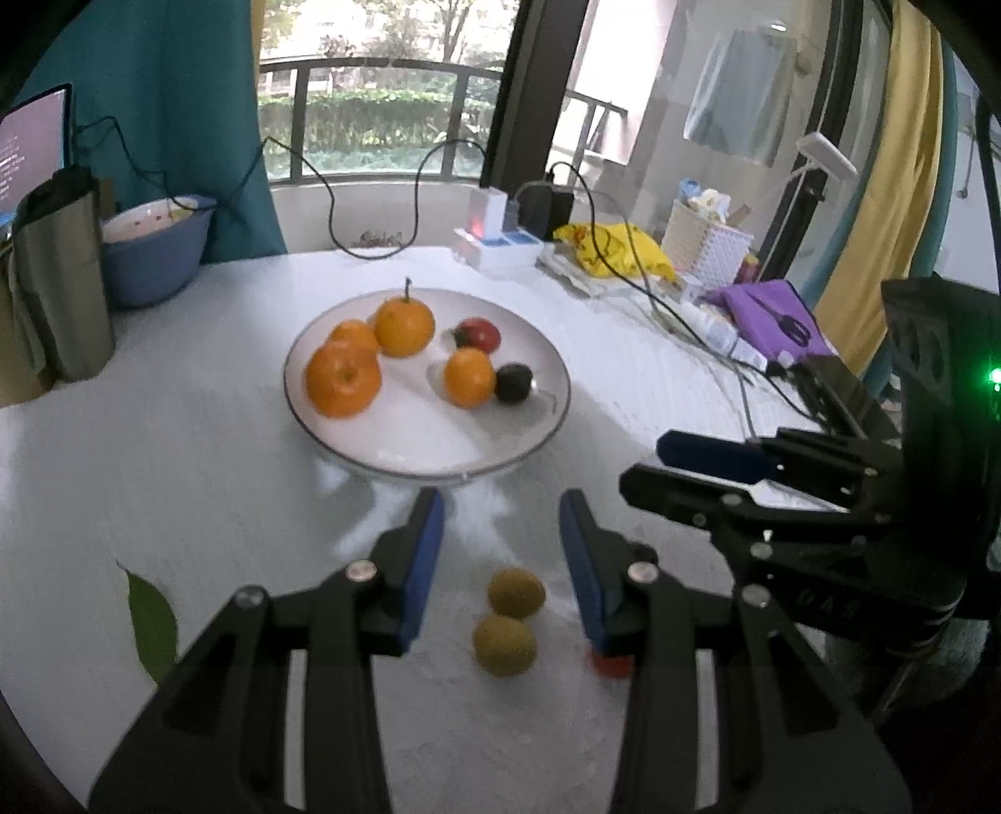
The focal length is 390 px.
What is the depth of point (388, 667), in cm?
12.9
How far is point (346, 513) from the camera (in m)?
0.178
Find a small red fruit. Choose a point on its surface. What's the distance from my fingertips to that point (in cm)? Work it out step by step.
Where the fingertips would meet: pixel (498, 505), depth ≈ 13.1 cm
Small red fruit: pixel (474, 332), depth ≈ 26.4 cm
Forward = object depth − fingertip depth = 26.4 − 13.1 = 13.3 cm
Right of the fingertips ≈ -1.7 cm
Down from the fingertips ≈ -8.6 cm
Distance = √(forward² + right² + down²) = √(13.3² + (-1.7)² + (-8.6)²) = 15.9 cm
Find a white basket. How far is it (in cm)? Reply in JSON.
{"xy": [700, 247], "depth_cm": 42.9}
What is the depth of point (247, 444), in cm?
19.0
